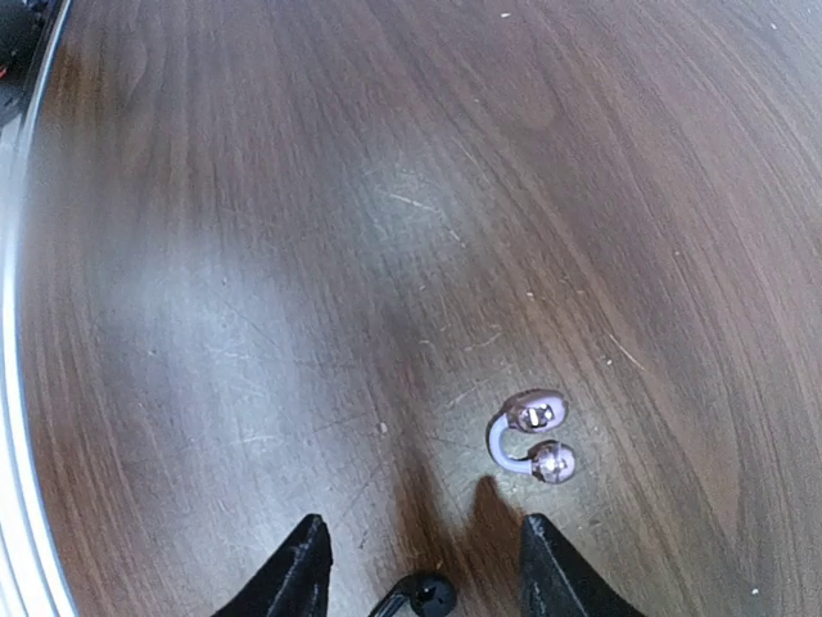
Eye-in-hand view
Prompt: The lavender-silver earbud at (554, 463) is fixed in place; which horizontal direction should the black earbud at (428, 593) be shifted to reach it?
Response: right

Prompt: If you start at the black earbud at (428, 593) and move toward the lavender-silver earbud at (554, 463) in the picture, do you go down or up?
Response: up

